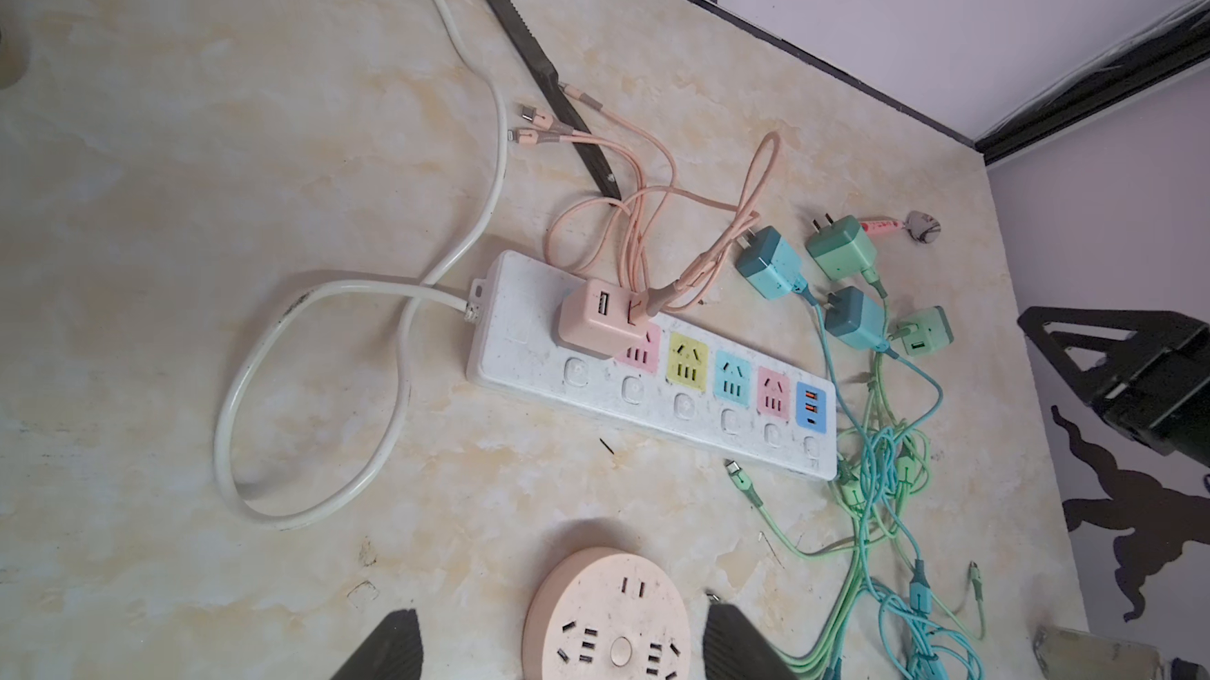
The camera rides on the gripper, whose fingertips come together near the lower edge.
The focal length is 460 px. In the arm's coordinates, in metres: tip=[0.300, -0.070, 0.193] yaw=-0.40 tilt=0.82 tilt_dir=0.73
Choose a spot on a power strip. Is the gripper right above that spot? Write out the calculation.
Power strip: pixel (512, 337)
Going straight down, the gripper lands at: (421, 553)
Gap right in the picture ≈ 0.039 m
Gap up in the picture ≈ 0.113 m
Picture right, in the arm's axes = (cos(yaw), sin(yaw)) = (cos(-0.40), sin(-0.40)) = (0.921, -0.389)
Picture up, in the arm's axes = (-sin(yaw), cos(yaw)) = (0.389, 0.921)
Move = gap right * picture right + gap up * picture up = 0.039 * (0.921, -0.389) + 0.113 * (0.389, 0.921) = (0.080, 0.089) m
Goal = tip + move = (0.300, -0.070) + (0.080, 0.089) = (0.380, 0.019) m
Length of the move = sqrt(0.080^2 + 0.089^2) = 0.120 m
Lined up (within 0.02 m)? 0.120 >= 0.02, so no
